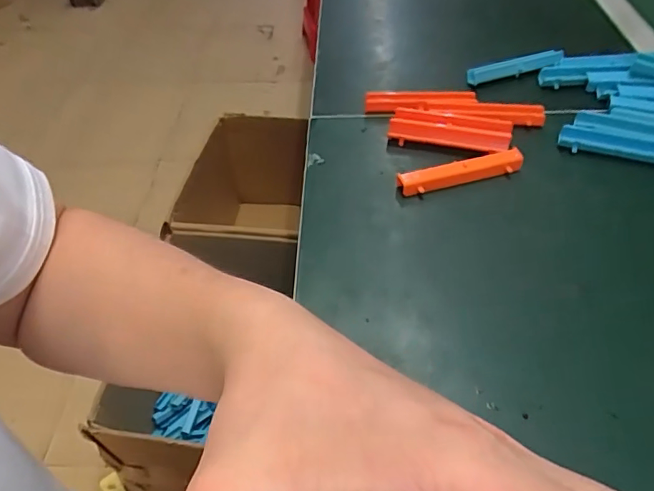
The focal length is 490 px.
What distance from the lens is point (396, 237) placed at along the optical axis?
426mm

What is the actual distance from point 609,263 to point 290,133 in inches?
36.03

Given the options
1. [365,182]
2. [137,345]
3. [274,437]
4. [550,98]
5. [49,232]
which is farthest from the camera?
[550,98]

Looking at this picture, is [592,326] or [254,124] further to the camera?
[254,124]

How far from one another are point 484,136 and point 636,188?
0.145 meters

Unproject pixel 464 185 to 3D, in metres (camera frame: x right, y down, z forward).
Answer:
(0.128, -0.056, 0.457)

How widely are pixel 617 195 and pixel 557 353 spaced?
7.32 inches

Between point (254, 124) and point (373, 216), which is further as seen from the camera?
point (254, 124)

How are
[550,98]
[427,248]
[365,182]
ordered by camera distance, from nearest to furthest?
1. [427,248]
2. [365,182]
3. [550,98]

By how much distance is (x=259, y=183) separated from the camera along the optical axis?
1201mm

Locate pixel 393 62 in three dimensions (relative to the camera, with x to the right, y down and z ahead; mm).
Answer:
(80, -222, 599)

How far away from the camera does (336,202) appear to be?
0.450 metres

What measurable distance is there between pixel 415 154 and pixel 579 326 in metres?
0.218

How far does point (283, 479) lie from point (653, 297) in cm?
35.0

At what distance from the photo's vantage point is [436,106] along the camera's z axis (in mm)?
514

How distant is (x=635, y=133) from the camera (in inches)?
18.65

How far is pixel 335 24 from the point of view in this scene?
27.80 inches

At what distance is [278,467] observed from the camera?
0.442 feet

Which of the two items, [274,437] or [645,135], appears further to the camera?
[645,135]

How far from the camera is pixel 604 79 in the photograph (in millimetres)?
541

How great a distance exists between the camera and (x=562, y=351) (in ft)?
1.148

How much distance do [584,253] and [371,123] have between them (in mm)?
247

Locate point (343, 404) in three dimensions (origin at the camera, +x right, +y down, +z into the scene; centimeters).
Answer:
(0.5, 4.8, 15.1)
